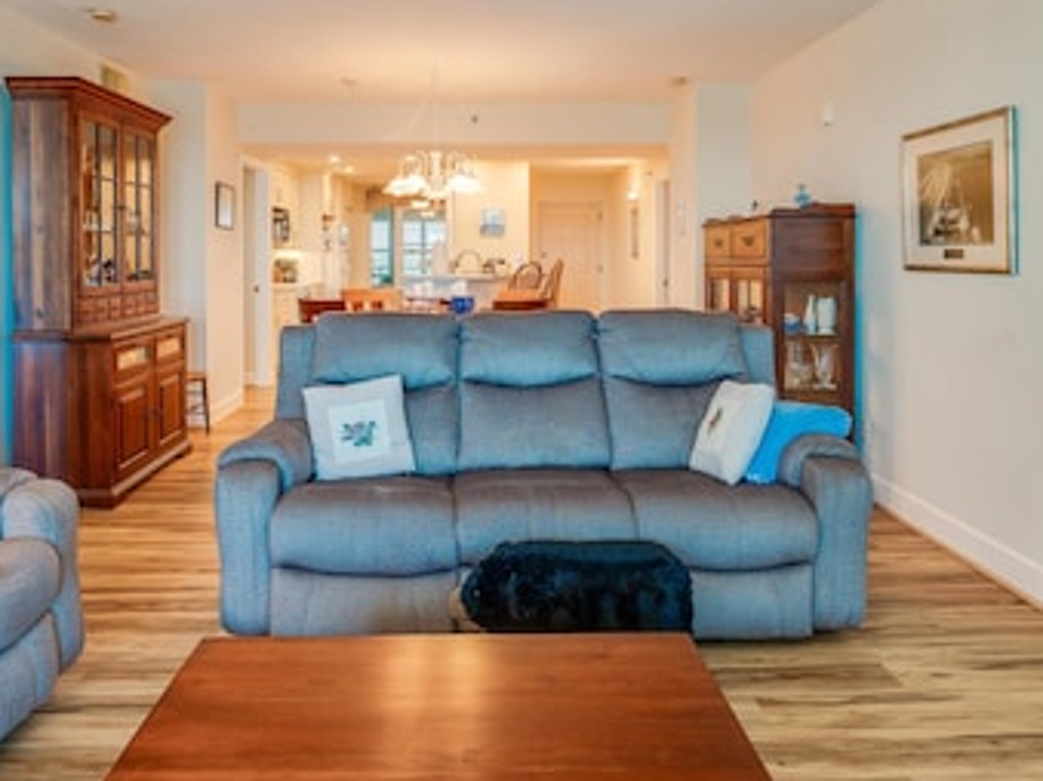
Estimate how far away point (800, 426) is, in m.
3.15
